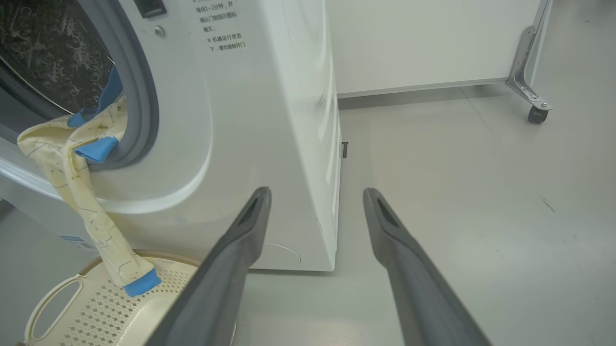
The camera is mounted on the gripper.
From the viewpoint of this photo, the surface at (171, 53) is 20.6 centimeters away.
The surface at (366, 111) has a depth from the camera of 92.7 centimeters.
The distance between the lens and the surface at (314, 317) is 42.1 centimeters.
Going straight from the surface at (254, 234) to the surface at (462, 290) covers 47.9 centimeters.
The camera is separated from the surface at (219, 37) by 17.5 centimeters.
